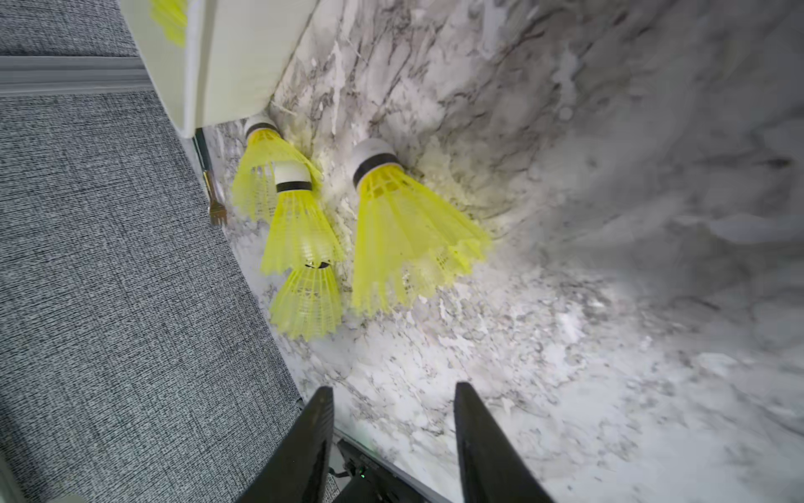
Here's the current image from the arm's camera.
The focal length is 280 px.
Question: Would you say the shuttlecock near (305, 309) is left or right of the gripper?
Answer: left

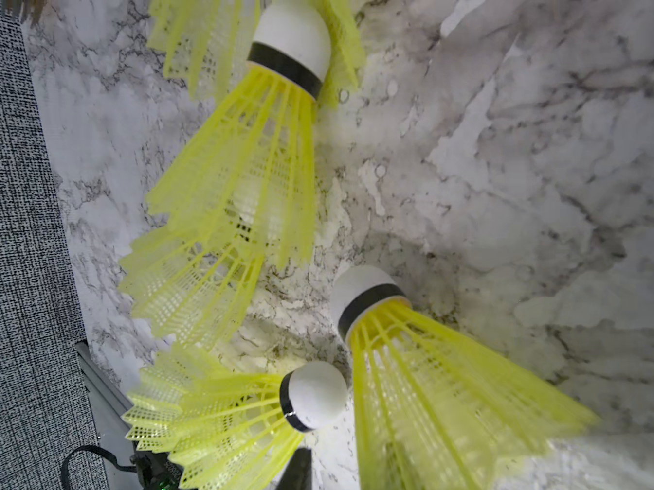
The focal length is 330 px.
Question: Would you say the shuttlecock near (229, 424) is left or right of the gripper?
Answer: left

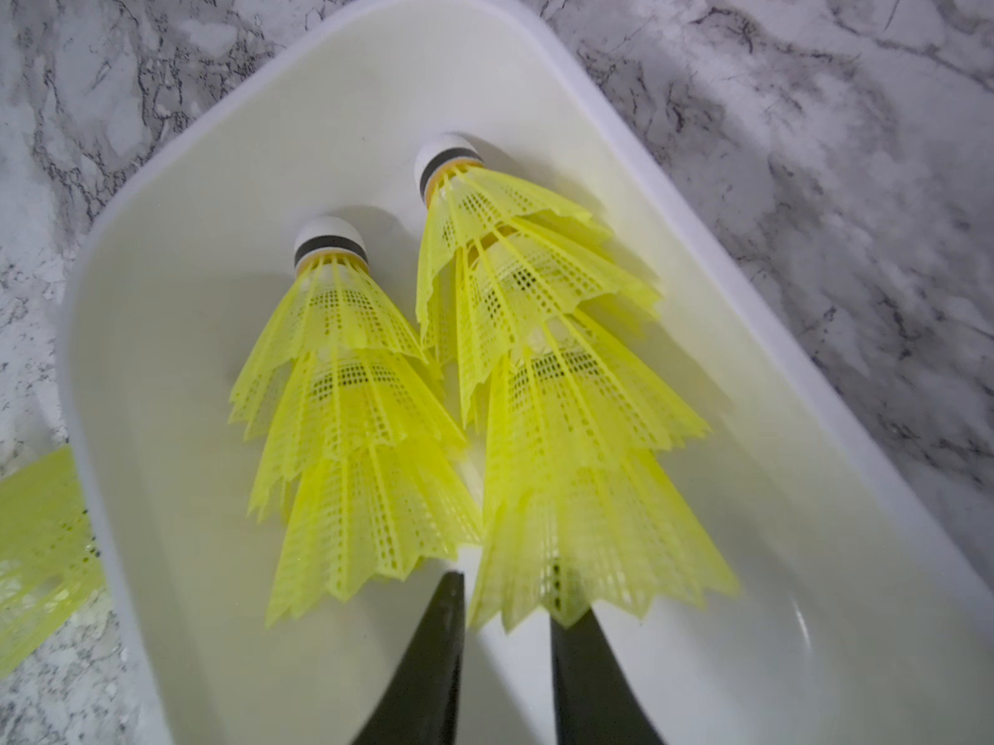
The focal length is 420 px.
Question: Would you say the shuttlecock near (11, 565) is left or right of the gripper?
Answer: left

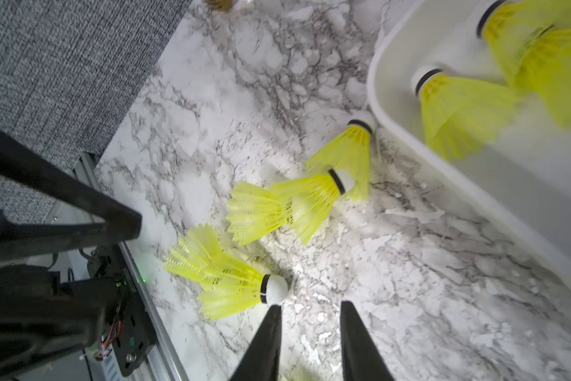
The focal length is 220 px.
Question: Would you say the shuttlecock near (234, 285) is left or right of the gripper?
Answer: left

